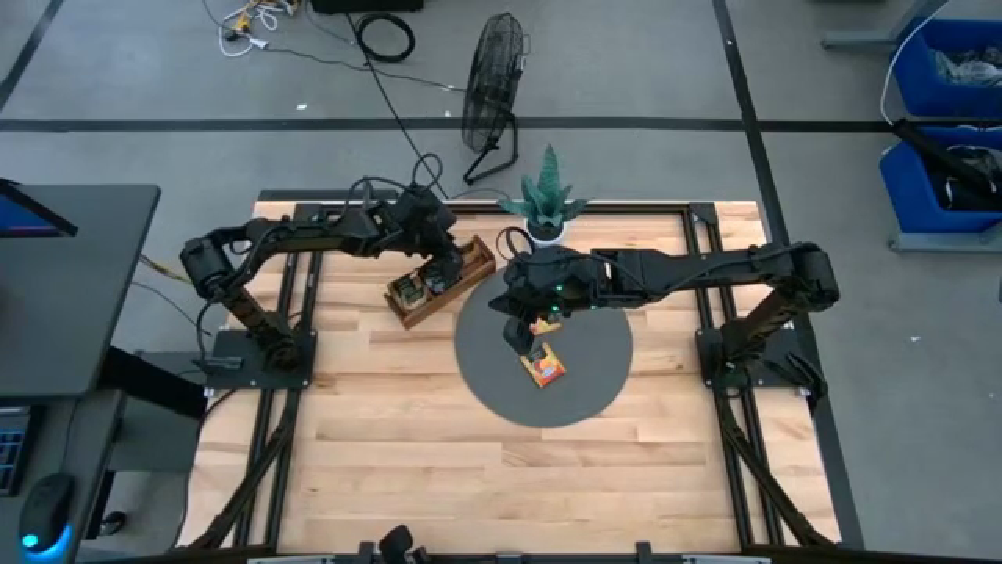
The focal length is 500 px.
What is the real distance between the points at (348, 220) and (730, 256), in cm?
59.1
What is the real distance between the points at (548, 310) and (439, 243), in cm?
32.4
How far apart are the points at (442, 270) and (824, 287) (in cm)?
62.6
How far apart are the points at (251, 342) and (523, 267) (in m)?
0.580
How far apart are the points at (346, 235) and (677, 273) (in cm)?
51.2
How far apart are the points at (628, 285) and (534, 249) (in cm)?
20.3
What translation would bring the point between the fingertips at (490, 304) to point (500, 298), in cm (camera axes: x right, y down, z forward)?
1.6, -1.1, -1.8
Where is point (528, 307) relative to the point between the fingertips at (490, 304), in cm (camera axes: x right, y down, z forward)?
6.0, 0.2, -7.0
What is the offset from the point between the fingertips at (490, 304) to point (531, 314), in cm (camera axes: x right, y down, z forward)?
6.4, 1.1, -7.6
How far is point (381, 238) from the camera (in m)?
0.851
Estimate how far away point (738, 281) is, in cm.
65.5
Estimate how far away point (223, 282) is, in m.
0.687
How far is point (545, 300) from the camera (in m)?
0.746
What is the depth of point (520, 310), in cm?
76.1
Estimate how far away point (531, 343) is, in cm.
74.6
